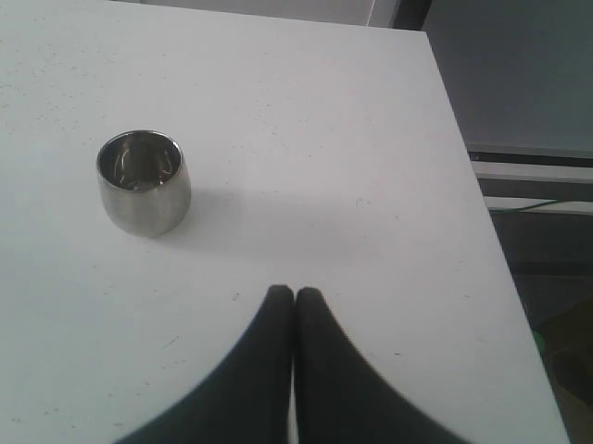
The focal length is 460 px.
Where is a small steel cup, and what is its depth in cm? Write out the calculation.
Location: (131, 199)
Edges: (135, 130), (153, 236)
Size in the image = sqrt((153 - 135)**2 + (236 - 130)**2) = 108 px
True size ~ 9.2 cm
Distance from the camera = focal length * true size / size in the image = 460 * 9.2 / 108 = 39.2 cm
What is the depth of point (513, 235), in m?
1.489
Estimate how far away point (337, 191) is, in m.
0.475
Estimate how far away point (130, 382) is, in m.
0.344
